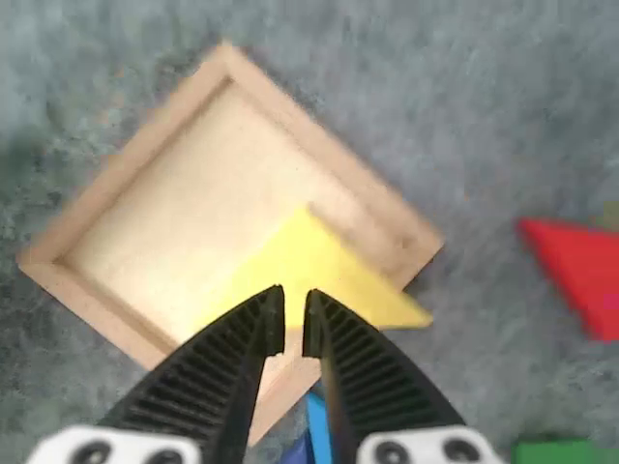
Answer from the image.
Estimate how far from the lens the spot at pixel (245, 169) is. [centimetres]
18.6 centimetres or so.

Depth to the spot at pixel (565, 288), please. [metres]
0.194 metres or so.

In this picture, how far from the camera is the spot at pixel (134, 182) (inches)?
Roughly 7.3 inches from the viewpoint.

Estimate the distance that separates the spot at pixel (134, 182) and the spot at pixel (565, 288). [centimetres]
It's about 19.1 centimetres.

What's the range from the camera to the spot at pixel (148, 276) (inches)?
Roughly 7.4 inches from the viewpoint.

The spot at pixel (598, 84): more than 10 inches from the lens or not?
no

